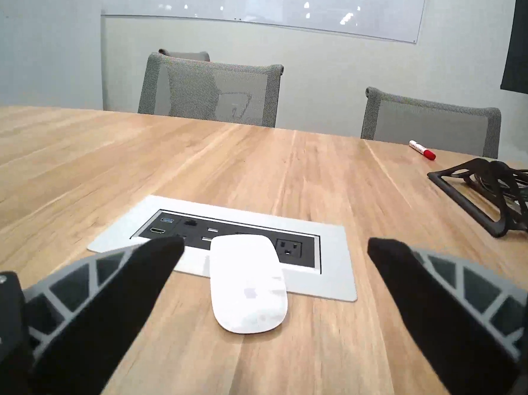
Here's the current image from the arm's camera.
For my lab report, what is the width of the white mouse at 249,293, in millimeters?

about 56 millimeters

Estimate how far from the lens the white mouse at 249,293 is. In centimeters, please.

about 20.6 centimeters

